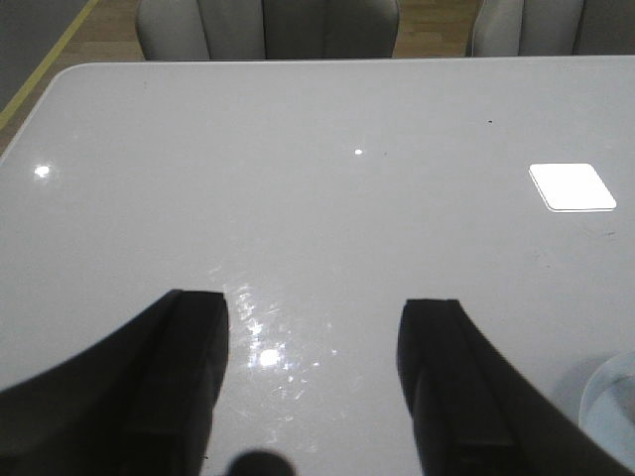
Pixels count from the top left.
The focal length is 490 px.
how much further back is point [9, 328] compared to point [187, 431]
0.351 meters

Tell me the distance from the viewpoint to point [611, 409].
0.378 meters

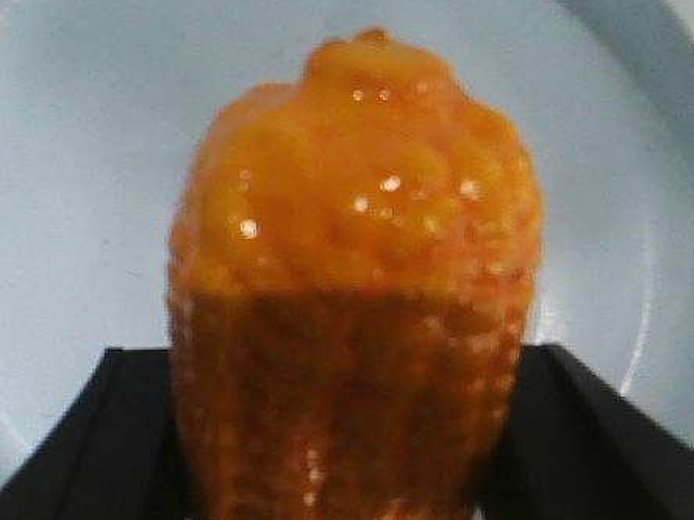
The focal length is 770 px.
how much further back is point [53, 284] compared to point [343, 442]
0.086 meters

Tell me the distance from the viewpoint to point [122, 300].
0.175 meters

